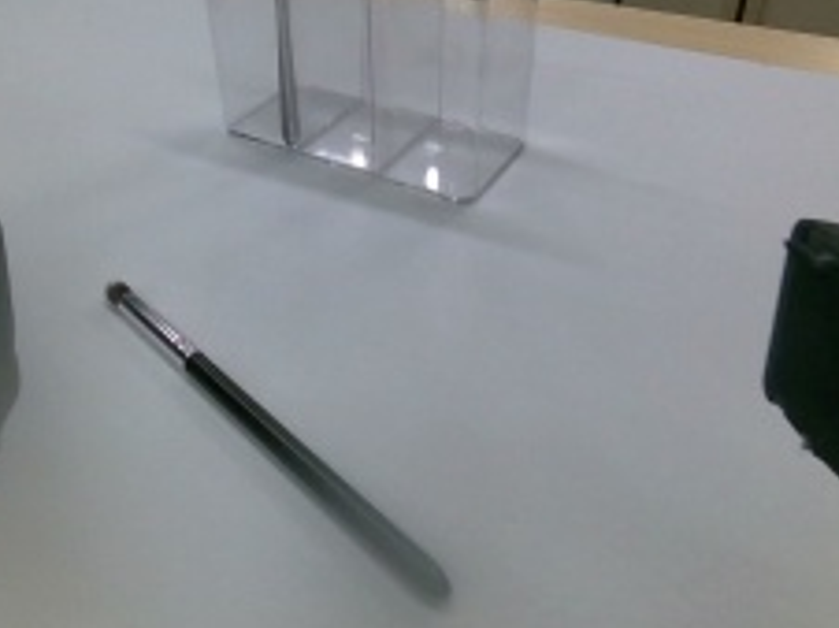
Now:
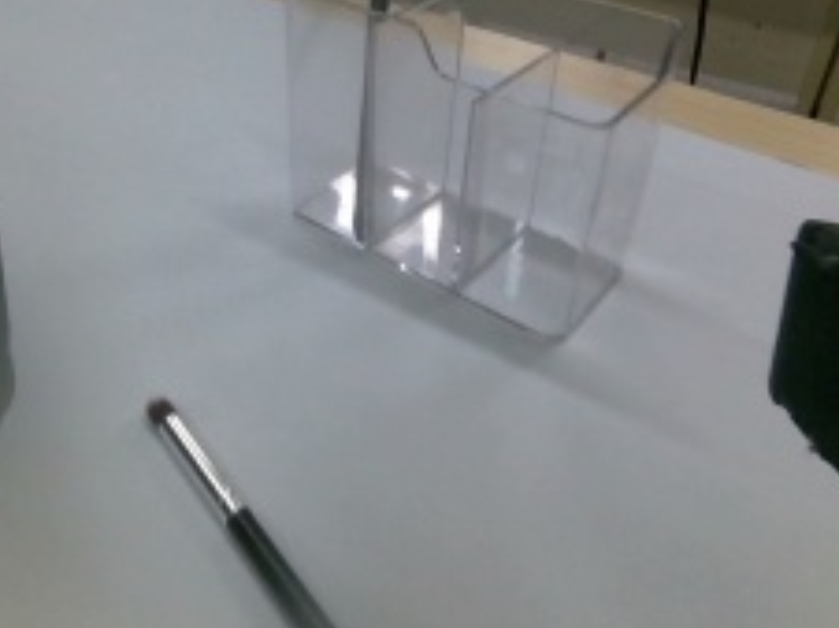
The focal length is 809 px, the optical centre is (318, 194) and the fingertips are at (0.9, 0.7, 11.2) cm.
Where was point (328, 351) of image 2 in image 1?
[267, 234]
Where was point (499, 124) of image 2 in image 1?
[394, 9]
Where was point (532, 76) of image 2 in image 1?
out of view
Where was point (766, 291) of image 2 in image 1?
[678, 156]
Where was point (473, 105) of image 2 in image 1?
out of view
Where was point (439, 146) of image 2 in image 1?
[353, 51]
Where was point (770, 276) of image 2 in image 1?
[681, 145]
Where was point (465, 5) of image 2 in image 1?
out of view
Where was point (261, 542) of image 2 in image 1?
[215, 375]
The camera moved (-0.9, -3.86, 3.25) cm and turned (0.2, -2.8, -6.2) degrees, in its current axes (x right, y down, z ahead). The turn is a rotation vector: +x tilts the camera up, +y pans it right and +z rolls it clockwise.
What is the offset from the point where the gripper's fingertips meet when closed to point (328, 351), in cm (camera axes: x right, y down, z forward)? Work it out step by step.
In image 1: (267, 234)
Lens distortion: small
With the camera's turn undone = (267, 234) rotated by (-0.2, 2.8, 6.2) degrees = (302, 233)
Disparity in y = 233 - 351 = -118 px
Pixels from centre = 233 - 194 = 39 px
Depth = (focal length × move down - pixels from centre × move ahead) / disparity = (809 × (-3.86) - 39 × 3.25) / (-118) = (-3122.74 - 126.75) / (-118) = -3249.49 / (-118) = 27.5 cm
Right of the camera = (x - centre x) × depth / focal length = (328 - 318) × 27.5 / 809 = 0.3 cm
Down from the camera = (y - centre y) × depth / focal length = (351 - 194) × 27.5 / 809 = 5.3 cm
From the fingertips = (right, down, depth) - fingertips = (0.3, 5.3, 27.5) - (0.9, 0.7, 11.2) = (-0.6, 4.6, 16.3) cm
Is that point where the fingertips would close? no
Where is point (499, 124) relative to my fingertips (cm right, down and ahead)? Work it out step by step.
In image 1: (394, 9)
Lens distortion: small
With the camera's turn undone = (394, 9) rotated by (-0.2, 2.8, 6.2) degrees = (454, 22)
Disparity in y = 22 - 124 = -102 px
Pixels from centre = 22 - 194 = -172 px
Depth = (focal length × move down - pixels from centre × move ahead) / disparity = (809 × (-3.86) - (-172) × 3.25) / (-102) = (-3122.74 - (-559)) / (-102) = -2563.74 / (-102) = 25.1 cm
Right of the camera = (x - centre x) × depth / focal length = (499 - 318) × 25.1 / 809 = 5.6 cm
Down from the camera = (y - centre y) × depth / focal length = (124 - 194) × 25.1 / 809 = -2.2 cm
From the fingertips = (right, down, depth) - fingertips = (5.6, -2.2, 25.1) - (0.9, 0.7, 11.2) = (4.7, -2.9, 13.9) cm
Is that point where the fingertips would close? no
